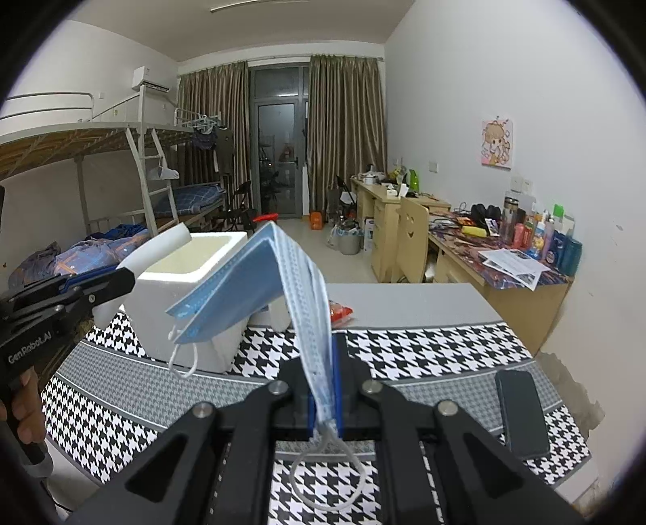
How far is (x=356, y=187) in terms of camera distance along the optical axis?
10.392 feet

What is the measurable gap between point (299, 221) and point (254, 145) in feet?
4.791

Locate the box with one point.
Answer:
(162, 315)

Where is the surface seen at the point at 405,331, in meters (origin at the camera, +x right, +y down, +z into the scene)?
(0.148, 0.102, 0.425)

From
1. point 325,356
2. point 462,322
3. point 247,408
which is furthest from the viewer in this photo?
point 462,322

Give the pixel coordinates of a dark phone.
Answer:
(521, 412)

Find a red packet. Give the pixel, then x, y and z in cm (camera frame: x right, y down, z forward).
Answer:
[339, 313], at (2.9, 6.8, 43.6)

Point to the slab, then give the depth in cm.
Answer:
[162, 246], 15.6 cm

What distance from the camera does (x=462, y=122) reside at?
1366 millimetres

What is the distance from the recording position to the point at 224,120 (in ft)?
10.039

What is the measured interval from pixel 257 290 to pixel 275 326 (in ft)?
0.979

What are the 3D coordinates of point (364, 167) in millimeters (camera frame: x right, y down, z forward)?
(631, -1650, 3506)

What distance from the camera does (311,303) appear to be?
0.102 m

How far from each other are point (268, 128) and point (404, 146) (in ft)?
7.011

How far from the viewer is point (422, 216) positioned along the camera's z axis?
1012 mm

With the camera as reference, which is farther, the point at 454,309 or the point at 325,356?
the point at 454,309

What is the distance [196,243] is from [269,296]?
0.333 metres

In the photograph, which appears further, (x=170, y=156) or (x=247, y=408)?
(x=170, y=156)

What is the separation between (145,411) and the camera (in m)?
0.242

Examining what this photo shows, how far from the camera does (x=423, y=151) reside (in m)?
2.125

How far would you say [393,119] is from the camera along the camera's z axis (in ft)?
9.480
